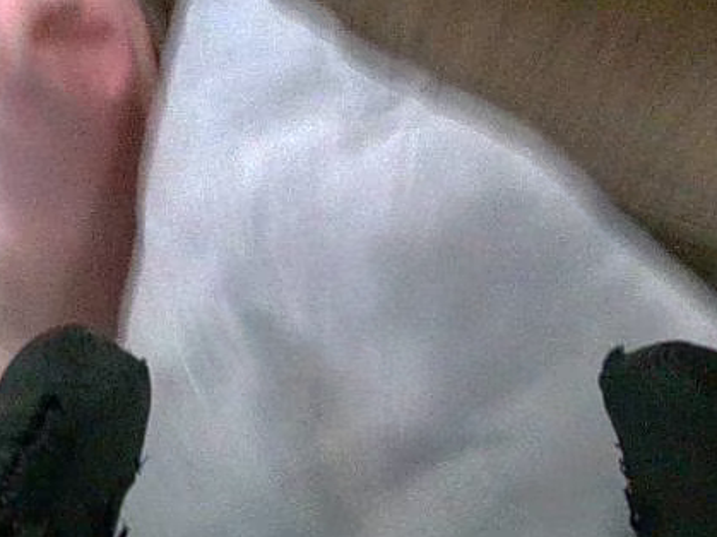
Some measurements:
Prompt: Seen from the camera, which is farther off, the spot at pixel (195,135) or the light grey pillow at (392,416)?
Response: Farther: the spot at pixel (195,135)

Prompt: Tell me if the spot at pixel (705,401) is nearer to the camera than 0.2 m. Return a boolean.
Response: true

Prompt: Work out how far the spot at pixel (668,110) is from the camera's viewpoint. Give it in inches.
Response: Approximately 7.2 in.

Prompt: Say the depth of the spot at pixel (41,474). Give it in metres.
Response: Approximately 0.067 m.

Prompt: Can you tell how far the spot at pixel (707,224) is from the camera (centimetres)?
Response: Close to 17.6 cm.

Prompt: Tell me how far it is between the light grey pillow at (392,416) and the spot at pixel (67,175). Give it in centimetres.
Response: Just about 21.8 cm.

